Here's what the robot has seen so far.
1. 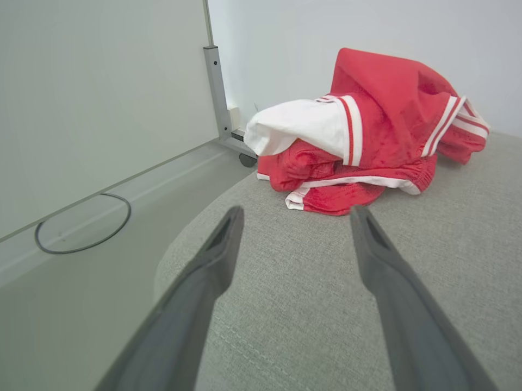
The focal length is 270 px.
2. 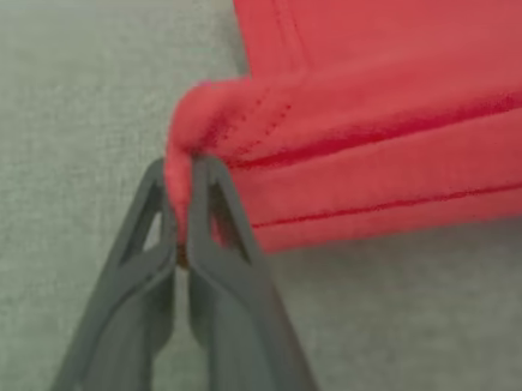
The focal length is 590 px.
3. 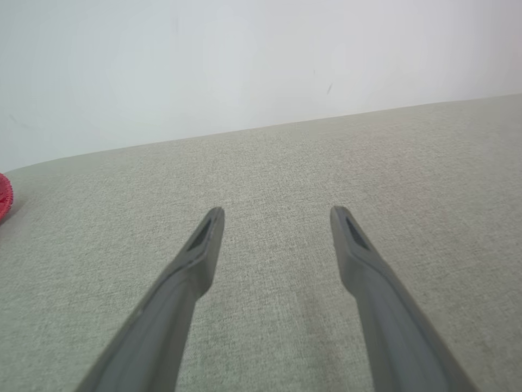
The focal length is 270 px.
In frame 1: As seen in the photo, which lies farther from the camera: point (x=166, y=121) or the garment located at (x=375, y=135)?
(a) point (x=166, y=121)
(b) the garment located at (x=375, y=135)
a

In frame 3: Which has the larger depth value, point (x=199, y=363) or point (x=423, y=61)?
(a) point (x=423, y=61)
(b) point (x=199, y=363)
a

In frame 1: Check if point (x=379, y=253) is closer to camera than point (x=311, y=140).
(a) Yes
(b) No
a

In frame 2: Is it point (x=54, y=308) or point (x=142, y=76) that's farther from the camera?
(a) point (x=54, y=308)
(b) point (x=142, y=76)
b

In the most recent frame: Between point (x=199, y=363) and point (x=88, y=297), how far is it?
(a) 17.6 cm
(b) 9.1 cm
b

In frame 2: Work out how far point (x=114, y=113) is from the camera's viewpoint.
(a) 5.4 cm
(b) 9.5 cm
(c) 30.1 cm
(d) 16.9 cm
d

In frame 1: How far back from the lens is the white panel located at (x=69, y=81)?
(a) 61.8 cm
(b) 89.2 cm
a

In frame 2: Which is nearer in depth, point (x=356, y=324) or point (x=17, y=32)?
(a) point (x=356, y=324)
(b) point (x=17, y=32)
a

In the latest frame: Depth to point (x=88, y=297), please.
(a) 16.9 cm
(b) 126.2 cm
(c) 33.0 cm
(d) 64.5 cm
a

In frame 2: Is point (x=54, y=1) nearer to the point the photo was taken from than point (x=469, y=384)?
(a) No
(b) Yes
a

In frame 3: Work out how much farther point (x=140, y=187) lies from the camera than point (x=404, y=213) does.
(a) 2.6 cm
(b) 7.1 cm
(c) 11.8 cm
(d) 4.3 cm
b

